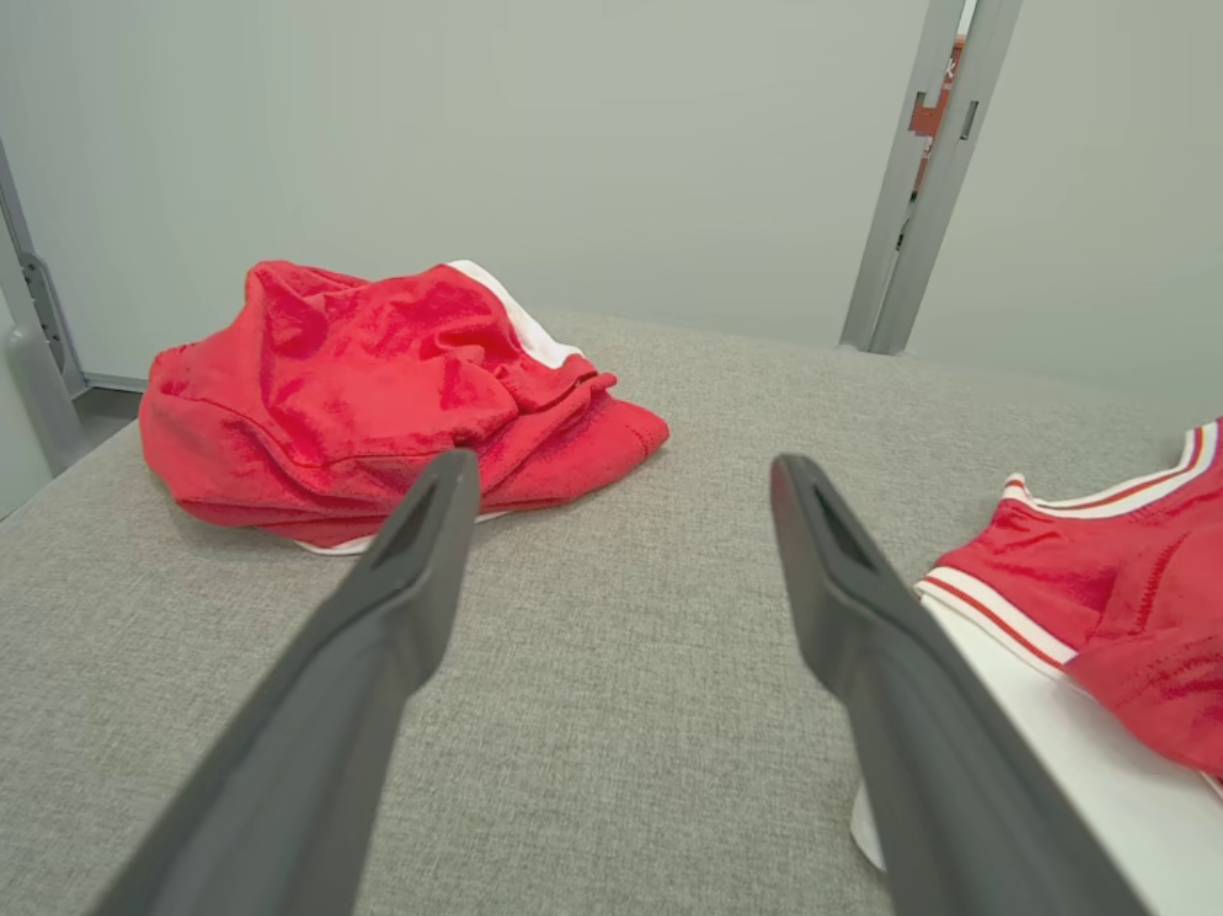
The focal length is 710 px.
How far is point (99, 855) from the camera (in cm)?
18.0
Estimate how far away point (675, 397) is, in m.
0.38
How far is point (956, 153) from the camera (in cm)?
67.1
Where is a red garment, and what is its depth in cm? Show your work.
Location: (359, 375)
Endpoints: (143, 400), (653, 414)
Size in pixels = sqrt((653 - 143)**2 + (414 - 400)**2) = 510 px
True size ~ 20.8 cm
Depth = focal length * true size / size in pixels = 710 * 20.8 / 510 = 29.0 cm
